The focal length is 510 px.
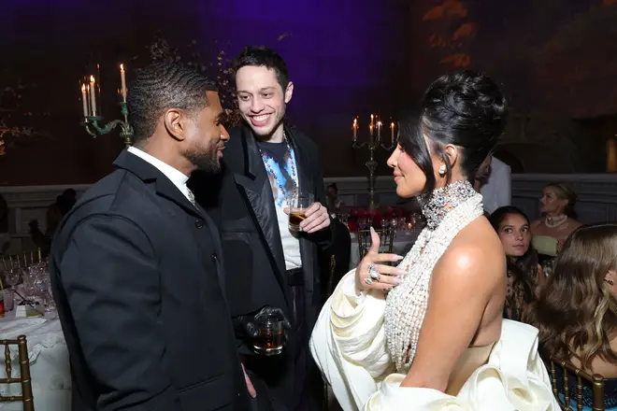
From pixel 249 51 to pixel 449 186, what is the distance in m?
1.22

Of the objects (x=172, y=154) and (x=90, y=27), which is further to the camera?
(x=90, y=27)

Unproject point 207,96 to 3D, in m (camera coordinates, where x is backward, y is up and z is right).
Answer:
(-1.58, 0.34, -0.31)

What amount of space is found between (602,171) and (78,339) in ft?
26.6

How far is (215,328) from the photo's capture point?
4.71 ft

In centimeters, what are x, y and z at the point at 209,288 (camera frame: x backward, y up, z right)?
(-143, -23, -28)

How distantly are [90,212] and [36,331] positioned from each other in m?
1.60

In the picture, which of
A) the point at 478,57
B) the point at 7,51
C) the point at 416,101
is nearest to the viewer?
the point at 416,101

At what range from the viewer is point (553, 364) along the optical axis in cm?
202

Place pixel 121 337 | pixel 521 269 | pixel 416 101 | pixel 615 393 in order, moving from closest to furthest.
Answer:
pixel 121 337
pixel 416 101
pixel 615 393
pixel 521 269

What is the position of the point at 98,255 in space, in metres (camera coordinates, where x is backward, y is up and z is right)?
(-1.20, -0.12, -0.49)

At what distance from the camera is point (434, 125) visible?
1.41 m

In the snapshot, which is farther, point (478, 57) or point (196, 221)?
point (478, 57)

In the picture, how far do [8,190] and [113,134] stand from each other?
1736 mm

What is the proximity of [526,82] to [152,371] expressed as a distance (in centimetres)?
924

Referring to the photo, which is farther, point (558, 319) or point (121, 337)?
point (558, 319)

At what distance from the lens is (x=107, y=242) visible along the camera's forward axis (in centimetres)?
122

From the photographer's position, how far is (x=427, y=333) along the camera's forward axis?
4.20 feet

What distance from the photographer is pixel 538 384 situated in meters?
1.42

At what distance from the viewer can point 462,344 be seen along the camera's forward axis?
1.27 meters

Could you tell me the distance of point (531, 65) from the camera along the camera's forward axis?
8938 mm

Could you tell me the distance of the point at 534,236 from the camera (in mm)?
4512

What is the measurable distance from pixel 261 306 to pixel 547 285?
1.33 m
